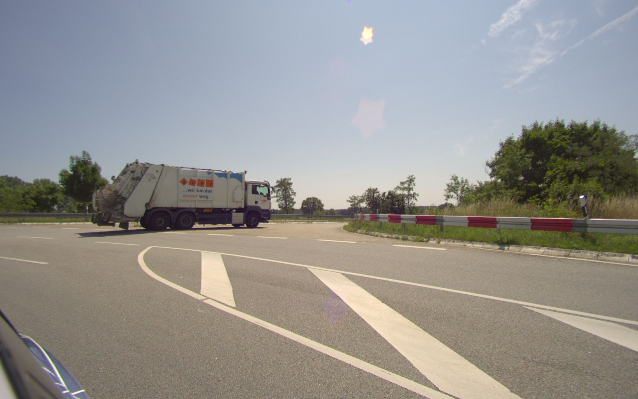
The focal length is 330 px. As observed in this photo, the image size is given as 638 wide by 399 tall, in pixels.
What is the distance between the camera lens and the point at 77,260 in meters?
8.71

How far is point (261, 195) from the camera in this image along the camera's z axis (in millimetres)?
21413

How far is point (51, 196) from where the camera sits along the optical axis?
151 feet

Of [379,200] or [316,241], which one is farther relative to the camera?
[379,200]

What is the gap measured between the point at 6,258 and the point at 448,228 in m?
13.3

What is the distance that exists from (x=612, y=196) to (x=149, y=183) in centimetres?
1974

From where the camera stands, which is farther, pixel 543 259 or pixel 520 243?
pixel 520 243

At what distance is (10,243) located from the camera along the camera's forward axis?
13.1 metres

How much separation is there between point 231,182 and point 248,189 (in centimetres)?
115

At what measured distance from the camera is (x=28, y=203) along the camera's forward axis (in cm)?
3772

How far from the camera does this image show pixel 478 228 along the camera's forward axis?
10.8 m

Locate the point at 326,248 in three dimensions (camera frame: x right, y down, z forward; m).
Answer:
(0.36, 1.40, 9.56)

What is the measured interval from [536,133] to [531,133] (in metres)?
0.70

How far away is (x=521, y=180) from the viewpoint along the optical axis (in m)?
28.6

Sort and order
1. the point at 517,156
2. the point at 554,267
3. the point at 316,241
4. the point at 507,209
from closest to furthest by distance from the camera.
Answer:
the point at 554,267
the point at 316,241
the point at 507,209
the point at 517,156

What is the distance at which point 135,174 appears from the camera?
54.9 ft

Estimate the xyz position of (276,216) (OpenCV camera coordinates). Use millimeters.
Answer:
(-4812, 2223, 42085)

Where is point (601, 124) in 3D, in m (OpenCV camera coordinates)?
(22.39, -5.59, 25.81)

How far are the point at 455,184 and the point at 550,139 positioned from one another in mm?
42950

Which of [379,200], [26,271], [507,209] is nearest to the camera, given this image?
[26,271]

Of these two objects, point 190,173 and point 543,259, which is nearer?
point 543,259

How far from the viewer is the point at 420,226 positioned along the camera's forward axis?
1258cm

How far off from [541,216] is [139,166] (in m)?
17.6
